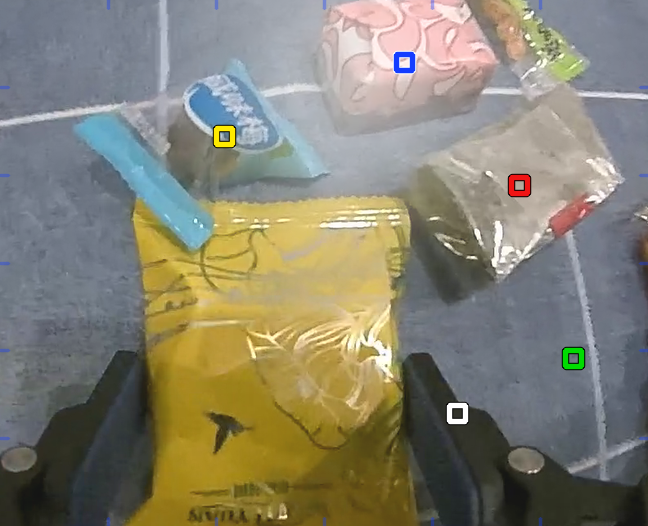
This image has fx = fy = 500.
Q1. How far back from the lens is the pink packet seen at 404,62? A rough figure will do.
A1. 5in

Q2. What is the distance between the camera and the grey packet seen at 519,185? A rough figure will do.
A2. 5in

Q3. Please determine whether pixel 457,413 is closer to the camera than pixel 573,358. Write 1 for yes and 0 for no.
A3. 1

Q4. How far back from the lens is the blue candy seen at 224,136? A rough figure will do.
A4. 4in

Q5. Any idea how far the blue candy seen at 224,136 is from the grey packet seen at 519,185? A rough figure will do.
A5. 3in

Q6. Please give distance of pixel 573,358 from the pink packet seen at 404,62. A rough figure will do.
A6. 4in

